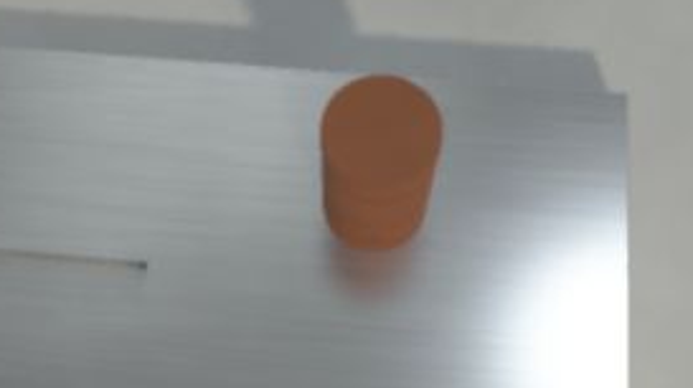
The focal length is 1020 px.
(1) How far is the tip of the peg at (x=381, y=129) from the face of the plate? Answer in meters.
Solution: 0.05
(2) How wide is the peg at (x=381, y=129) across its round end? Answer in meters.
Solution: 0.03
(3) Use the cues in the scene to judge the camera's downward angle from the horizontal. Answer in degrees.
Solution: 69
